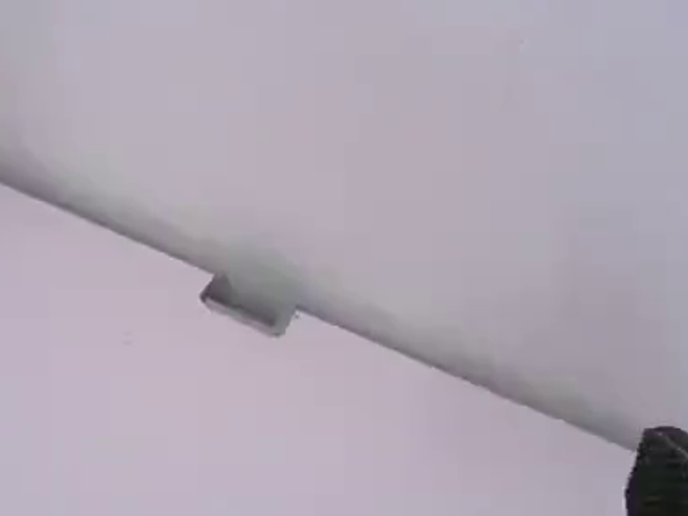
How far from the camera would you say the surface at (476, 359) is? The depth is 0.519 meters.
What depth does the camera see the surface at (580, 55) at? That's 0.370 meters.
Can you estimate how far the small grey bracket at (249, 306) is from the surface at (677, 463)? Straight line: 0.444 meters.
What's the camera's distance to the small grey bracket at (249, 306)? It's roughly 0.520 meters from the lens.
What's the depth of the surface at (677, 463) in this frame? 0.088 meters.
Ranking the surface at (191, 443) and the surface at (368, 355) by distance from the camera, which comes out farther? That's the surface at (368, 355).
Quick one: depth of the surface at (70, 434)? I'd estimate 0.410 meters.
